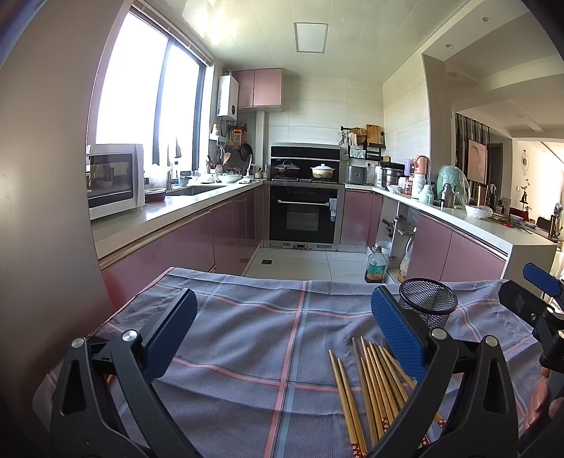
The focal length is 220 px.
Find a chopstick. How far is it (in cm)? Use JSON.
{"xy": [367, 396], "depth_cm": 16.9}
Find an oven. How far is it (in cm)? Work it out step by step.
Position in the image: (304, 214)
Opposite edges: (302, 248), (305, 182)
Span in pixels = sqrt((305 - 302)^2 + (248 - 182)^2) = 66 px
True span: about 77.1 cm
Depth = focal length * true span / span in pixels = 220 * 77.1 / 66 = 257.0 cm
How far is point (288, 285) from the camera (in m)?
0.40
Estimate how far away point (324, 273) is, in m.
2.01
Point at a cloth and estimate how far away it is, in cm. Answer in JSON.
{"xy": [247, 385], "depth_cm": 18.9}
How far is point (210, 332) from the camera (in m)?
0.26
